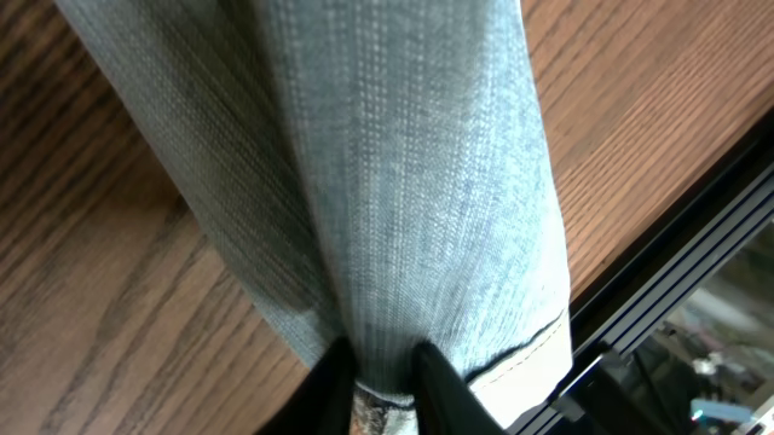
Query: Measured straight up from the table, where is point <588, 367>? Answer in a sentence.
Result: It's 1.6 centimetres up.
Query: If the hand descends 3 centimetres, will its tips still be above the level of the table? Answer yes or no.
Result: yes
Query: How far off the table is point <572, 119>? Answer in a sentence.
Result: Its height is 0.0 centimetres.
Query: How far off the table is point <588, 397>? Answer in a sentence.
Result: It's 2.3 centimetres up.
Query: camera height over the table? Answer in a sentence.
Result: It's 10.0 centimetres up.
